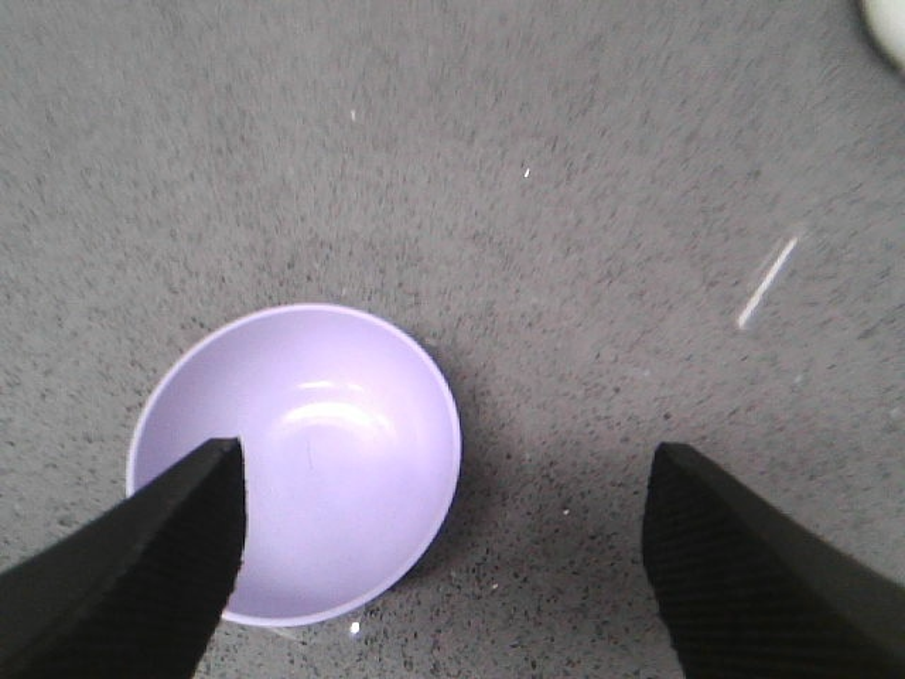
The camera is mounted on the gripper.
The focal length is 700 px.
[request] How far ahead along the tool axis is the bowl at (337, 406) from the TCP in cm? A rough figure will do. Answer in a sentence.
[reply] The remaining forward travel before the fingers are even with the bowl at (337, 406) is 20 centimeters.
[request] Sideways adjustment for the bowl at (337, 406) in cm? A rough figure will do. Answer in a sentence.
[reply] The TCP must translate sideways to align with the bowl at (337, 406), by 5 centimeters to the left.
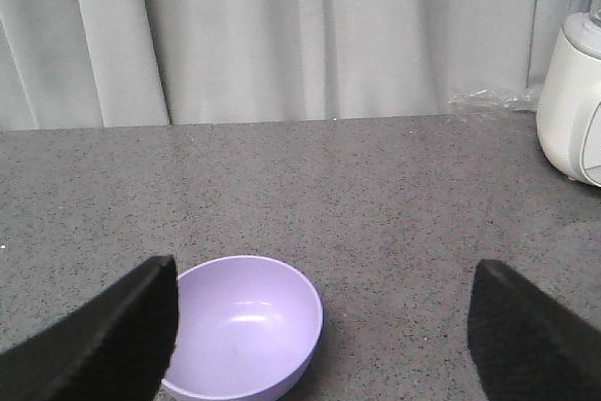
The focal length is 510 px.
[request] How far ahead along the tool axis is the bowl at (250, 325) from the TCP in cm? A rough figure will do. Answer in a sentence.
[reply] The remaining forward travel before the fingers are even with the bowl at (250, 325) is 26 centimeters.
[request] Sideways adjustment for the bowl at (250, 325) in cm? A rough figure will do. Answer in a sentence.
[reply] The TCP must translate sideways to align with the bowl at (250, 325), by 7 centimeters to the left.
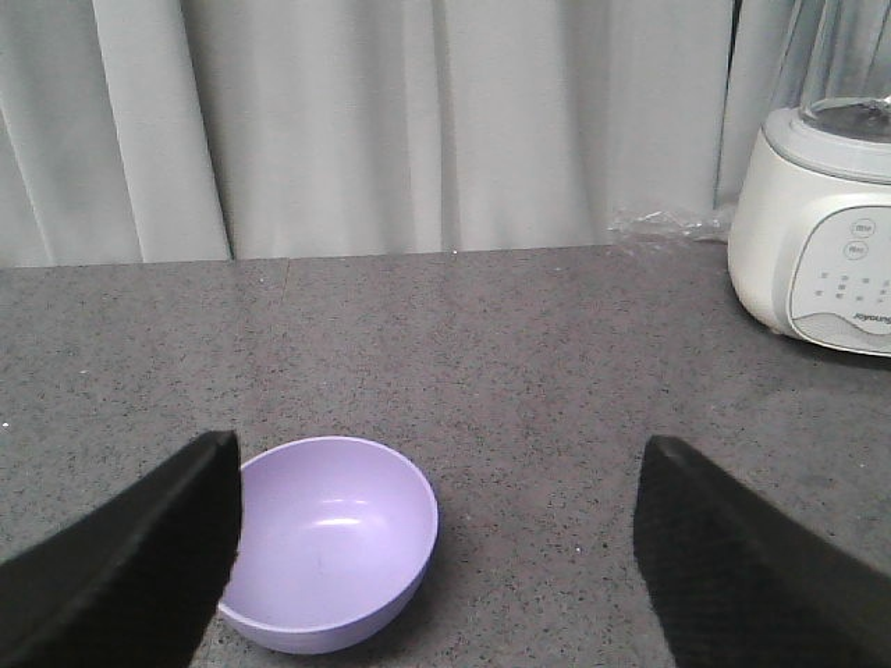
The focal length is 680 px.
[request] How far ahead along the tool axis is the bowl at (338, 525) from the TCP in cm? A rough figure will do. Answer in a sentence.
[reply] The remaining forward travel before the fingers are even with the bowl at (338, 525) is 26 centimeters.
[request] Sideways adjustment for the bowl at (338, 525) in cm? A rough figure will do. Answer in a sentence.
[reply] The TCP must translate sideways to align with the bowl at (338, 525), by 7 centimeters to the left.
